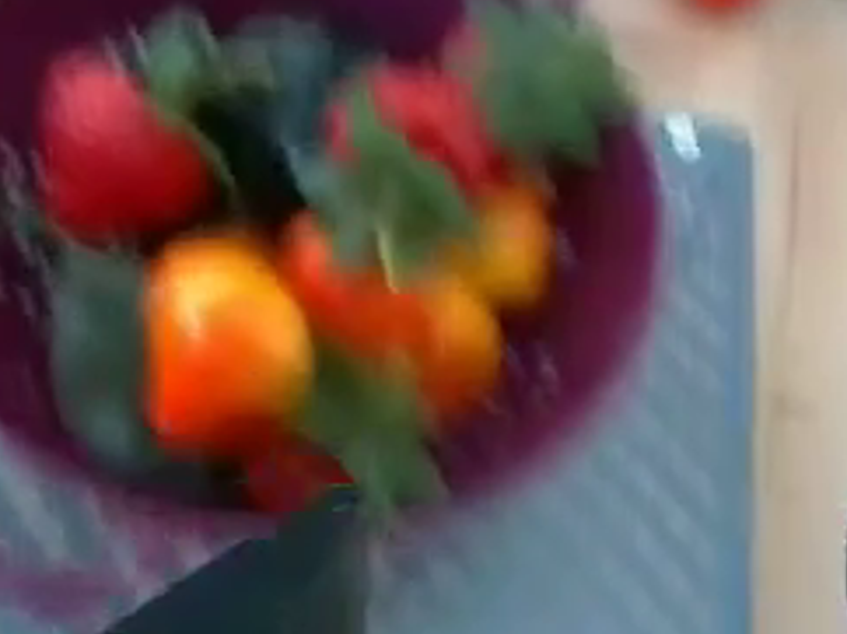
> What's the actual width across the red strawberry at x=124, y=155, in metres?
A grasp on the red strawberry at x=124, y=155 requires a jaw opening of about 0.03 metres.
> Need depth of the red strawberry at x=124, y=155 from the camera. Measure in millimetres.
The z-distance from the camera to the red strawberry at x=124, y=155 is 225 millimetres.
